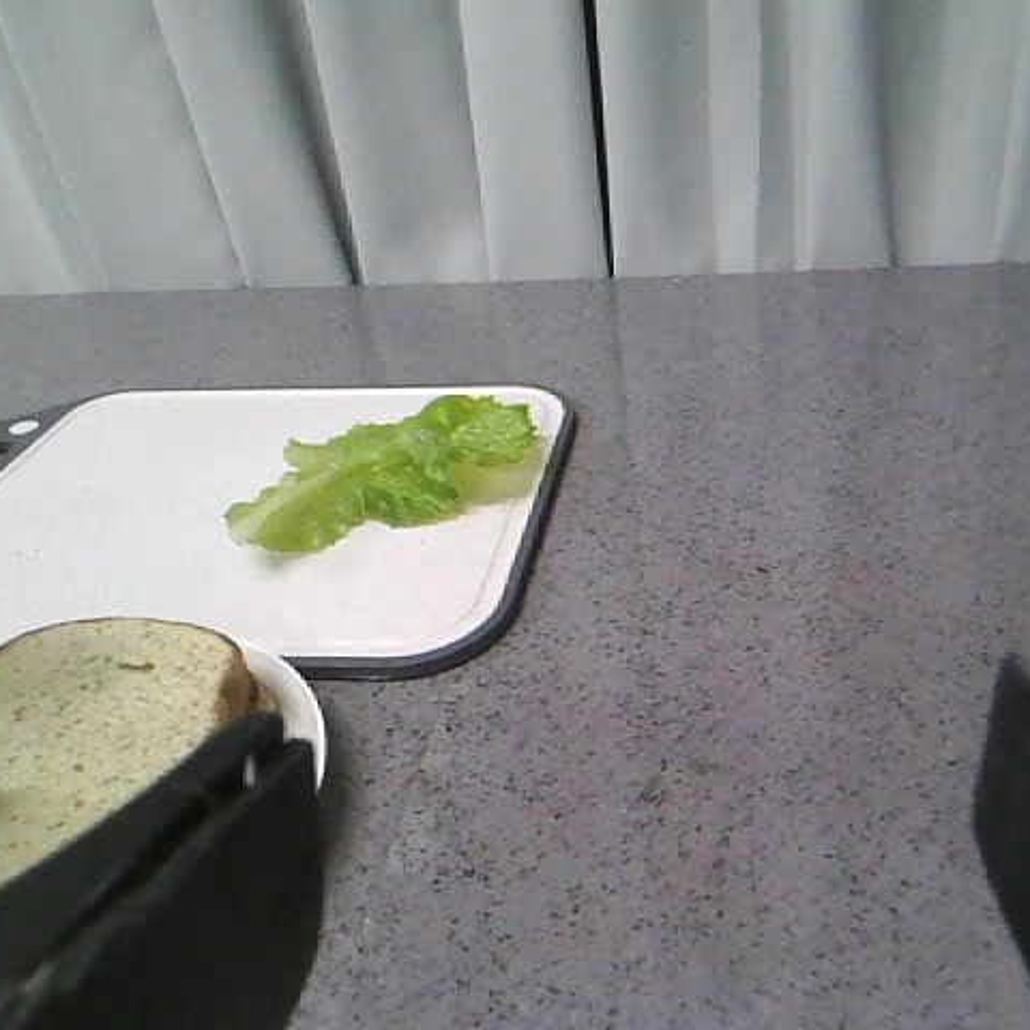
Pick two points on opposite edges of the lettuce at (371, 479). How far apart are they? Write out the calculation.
Physical span ≈ 15.1 cm
Opposite edges: (229, 522), (535, 430)
Apparent span = √((535 − 229)² + (522 − 430)²) = 320 px
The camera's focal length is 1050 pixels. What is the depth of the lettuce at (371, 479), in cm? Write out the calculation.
Depth = focal length × physical span / apparent span = 1050 × 15.1 / 320 = 49.5 cm
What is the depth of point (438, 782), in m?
0.374
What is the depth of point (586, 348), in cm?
67.5
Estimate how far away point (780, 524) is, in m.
0.492
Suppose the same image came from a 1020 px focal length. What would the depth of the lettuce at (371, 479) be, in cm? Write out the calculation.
Depth = focal length × physical span / apparent span = 1020 × 15.1 / 320 = 48.1 cm
